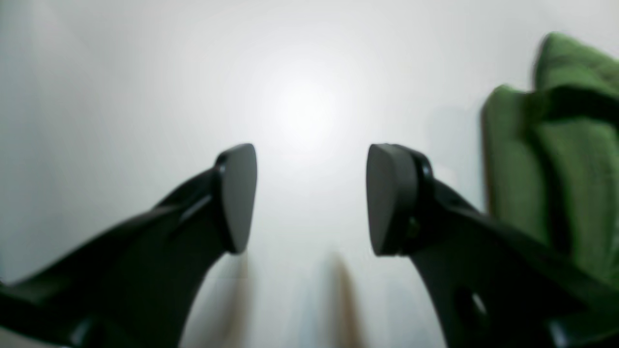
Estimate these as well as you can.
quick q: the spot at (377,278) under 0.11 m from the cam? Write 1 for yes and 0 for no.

0

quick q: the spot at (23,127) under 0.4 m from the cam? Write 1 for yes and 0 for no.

1

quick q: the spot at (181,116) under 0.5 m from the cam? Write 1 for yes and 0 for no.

1

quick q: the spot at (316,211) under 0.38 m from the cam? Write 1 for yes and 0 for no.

1

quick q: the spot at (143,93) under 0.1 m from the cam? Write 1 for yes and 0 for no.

0

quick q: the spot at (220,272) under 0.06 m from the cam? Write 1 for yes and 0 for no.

0

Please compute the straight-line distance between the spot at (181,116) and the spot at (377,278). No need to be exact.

0.18 m

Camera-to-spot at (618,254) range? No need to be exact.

0.16 m

